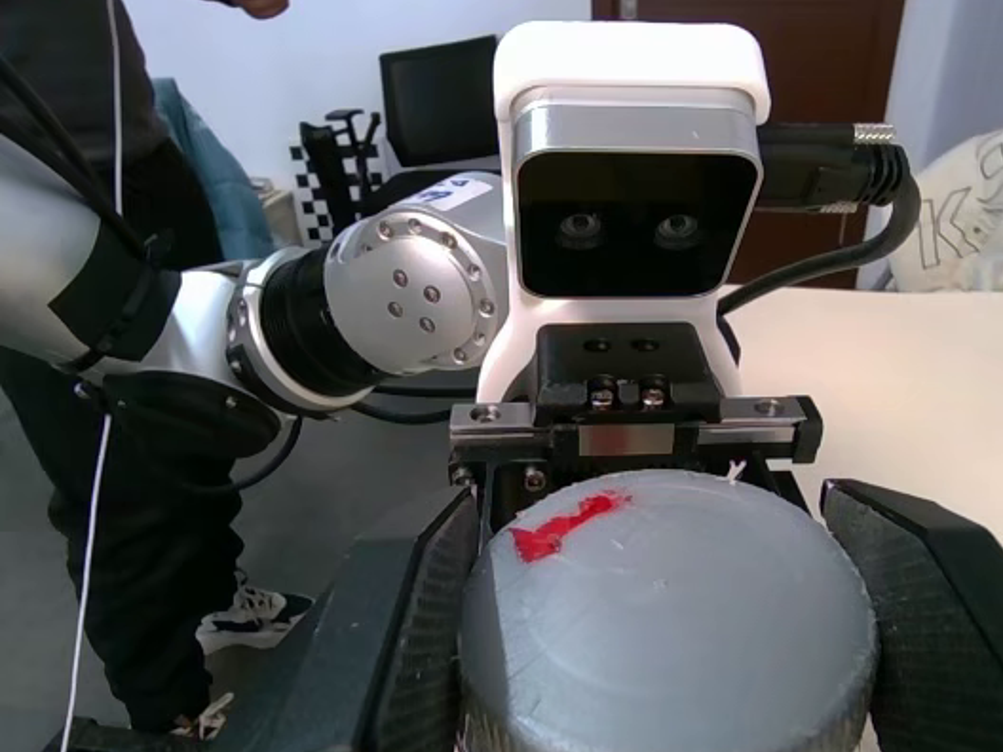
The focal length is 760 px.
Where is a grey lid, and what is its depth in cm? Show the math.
Position in the image: (669, 640)
Edges: (462, 641), (875, 663)
Size in the image = √((875 − 462)² + (663 − 641)²) = 414 px
Real size ≈ 4.3 cm
Distance = focal length × real size / size in the image = 760 × 4.3 / 414 = 7.9 cm
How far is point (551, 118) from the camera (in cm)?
12.5
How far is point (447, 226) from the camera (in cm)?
24.6
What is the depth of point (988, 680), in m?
0.064
